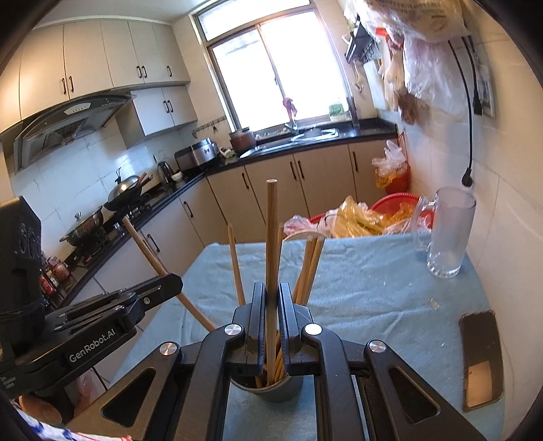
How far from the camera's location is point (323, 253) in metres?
0.449

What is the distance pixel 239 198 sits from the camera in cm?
160.4

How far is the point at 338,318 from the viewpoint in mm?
307

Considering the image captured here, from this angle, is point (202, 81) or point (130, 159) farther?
point (202, 81)

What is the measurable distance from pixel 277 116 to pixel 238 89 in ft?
1.623

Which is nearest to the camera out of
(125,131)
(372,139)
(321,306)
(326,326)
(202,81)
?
(326,326)

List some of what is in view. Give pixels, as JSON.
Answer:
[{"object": "phone", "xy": [481, 360]}, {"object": "glass mug", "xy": [447, 234]}]

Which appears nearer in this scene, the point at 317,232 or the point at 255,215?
the point at 317,232

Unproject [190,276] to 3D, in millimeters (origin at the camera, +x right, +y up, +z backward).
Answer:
(-204, -113, -519)

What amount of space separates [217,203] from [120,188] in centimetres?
81.6

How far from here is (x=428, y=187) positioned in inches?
27.29

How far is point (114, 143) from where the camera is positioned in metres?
1.239

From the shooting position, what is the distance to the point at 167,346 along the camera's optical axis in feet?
0.212

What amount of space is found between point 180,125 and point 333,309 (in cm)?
199.7

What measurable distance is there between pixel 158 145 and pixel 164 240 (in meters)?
1.140

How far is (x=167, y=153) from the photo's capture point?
180.8 cm

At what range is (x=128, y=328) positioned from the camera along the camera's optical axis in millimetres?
86

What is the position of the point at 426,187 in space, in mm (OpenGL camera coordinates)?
(710, 211, -713)
